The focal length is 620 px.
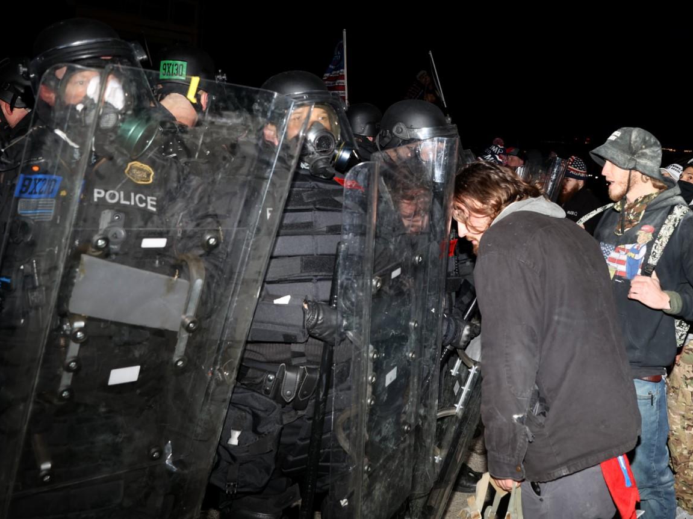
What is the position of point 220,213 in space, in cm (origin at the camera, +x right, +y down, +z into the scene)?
(-43, -16, 213)

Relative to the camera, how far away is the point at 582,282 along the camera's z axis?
213 centimetres

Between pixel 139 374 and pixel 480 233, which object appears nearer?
pixel 139 374

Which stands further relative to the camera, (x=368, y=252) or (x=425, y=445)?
(x=425, y=445)

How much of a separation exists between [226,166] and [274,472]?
1.49 metres

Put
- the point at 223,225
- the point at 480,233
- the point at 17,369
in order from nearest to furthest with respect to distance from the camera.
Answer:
1. the point at 17,369
2. the point at 223,225
3. the point at 480,233

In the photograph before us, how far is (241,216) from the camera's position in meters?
2.18

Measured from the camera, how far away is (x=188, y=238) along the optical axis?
6.74 ft

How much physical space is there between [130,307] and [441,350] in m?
1.50

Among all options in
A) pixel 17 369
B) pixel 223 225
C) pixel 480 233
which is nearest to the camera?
pixel 17 369

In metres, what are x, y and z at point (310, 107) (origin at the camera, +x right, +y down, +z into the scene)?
(-0.12, -0.52, 2.13)

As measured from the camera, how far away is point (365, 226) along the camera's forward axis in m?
2.26

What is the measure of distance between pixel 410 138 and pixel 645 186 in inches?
56.9

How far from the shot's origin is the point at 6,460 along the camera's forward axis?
1.81 m

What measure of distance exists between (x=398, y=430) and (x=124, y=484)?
1147 millimetres

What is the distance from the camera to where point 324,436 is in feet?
9.15

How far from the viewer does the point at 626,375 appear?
224 centimetres

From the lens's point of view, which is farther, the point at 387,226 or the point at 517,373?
the point at 387,226

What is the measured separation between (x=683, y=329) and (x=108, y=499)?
2.68 m

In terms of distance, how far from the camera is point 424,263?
2738 millimetres

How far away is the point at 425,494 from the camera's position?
2973 millimetres

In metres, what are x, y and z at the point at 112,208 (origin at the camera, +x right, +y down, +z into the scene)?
(-0.70, -0.15, 1.85)

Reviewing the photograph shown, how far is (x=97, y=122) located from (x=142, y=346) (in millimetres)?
720
